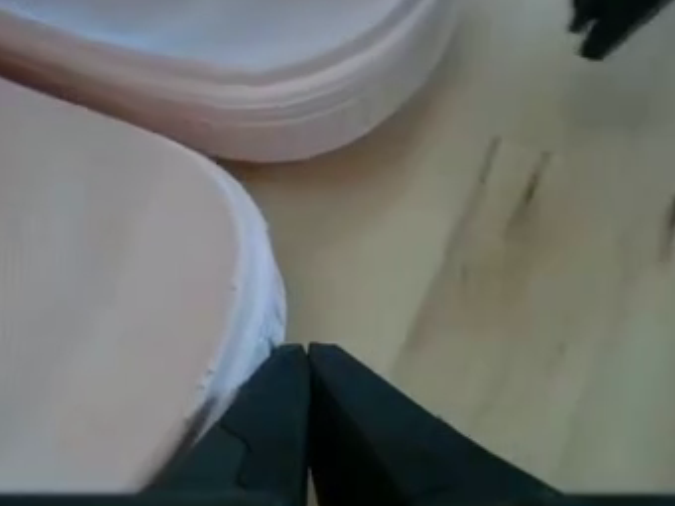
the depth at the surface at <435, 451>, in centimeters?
7 cm
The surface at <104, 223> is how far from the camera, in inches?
4 in
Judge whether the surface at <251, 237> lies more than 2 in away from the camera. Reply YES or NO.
YES
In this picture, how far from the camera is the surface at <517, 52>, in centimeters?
16 cm
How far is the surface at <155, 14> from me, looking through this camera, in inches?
5 in
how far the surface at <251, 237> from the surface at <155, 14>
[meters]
0.06 m
